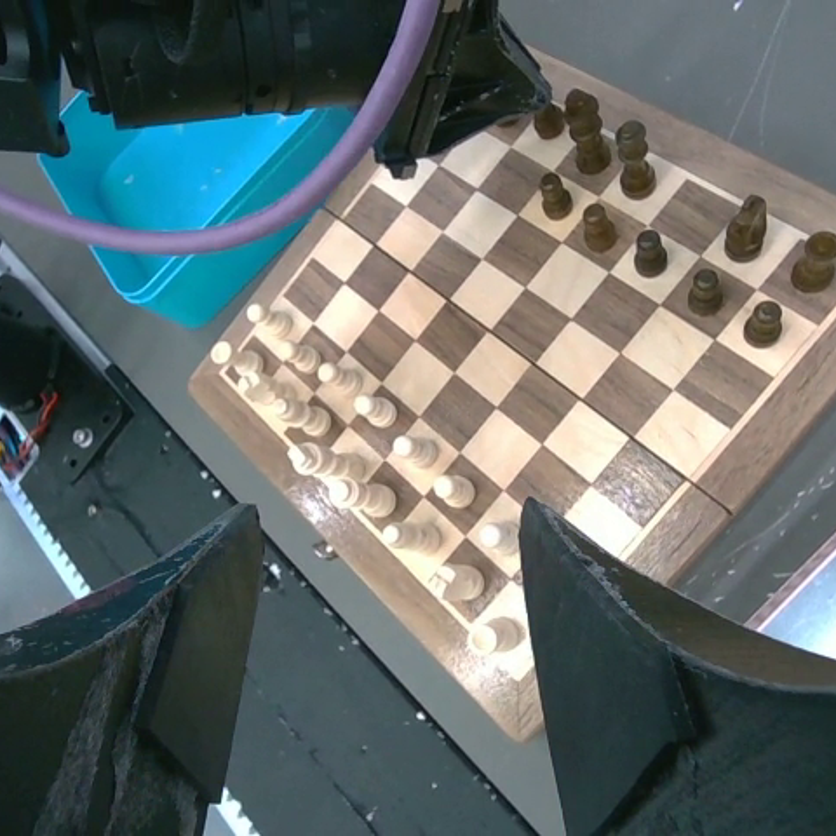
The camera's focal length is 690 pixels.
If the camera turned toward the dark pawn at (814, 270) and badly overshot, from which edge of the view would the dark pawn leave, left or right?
left
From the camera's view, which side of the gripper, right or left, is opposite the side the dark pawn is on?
left
